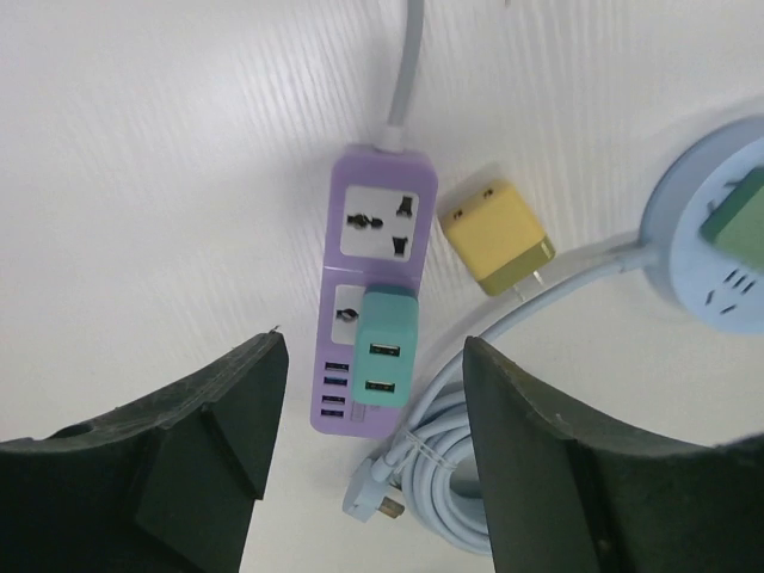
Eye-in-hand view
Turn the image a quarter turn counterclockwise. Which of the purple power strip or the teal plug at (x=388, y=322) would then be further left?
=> the purple power strip
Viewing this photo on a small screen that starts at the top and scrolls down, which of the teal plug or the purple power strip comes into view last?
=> the teal plug
